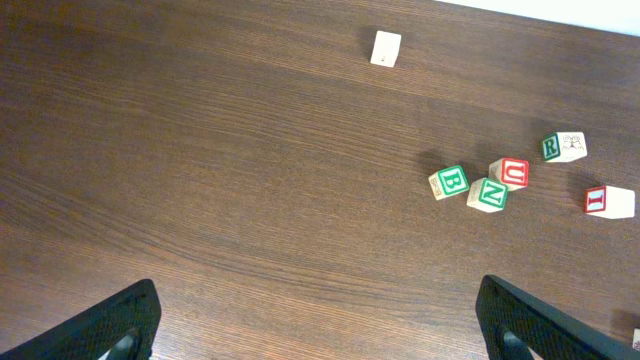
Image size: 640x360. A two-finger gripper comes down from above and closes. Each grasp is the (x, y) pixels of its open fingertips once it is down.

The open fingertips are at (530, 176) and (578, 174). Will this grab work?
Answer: No

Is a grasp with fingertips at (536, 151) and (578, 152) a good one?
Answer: Yes

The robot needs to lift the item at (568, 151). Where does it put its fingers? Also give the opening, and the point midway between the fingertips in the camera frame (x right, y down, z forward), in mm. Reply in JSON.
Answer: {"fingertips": [[529, 127], [589, 167]], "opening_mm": 85, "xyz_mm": [296, -41, 400]}

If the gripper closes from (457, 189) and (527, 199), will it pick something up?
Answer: No

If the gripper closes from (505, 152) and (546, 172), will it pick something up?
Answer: No

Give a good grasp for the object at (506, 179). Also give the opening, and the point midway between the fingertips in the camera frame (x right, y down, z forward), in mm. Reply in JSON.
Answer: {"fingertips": [[478, 171], [510, 202]], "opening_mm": 52, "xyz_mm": [210, 7, 390]}

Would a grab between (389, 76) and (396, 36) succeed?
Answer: Yes

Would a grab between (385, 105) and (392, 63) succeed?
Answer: No

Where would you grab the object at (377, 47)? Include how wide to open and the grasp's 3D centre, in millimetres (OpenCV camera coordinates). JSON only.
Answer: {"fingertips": [[364, 50], [403, 58]], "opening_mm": 52, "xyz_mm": [84, -168, 430]}

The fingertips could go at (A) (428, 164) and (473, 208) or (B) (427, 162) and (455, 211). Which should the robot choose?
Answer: B

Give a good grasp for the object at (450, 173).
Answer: [[433, 166], [455, 205]]

